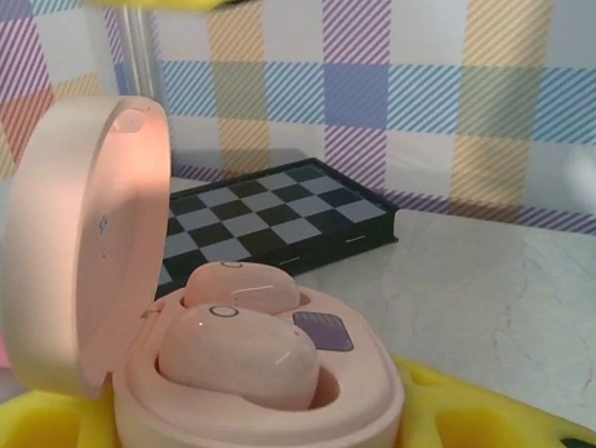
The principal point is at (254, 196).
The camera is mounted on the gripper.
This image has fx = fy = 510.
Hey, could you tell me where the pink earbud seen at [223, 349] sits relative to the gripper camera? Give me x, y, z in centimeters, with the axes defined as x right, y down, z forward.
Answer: -0.4, 1.8, 5.9
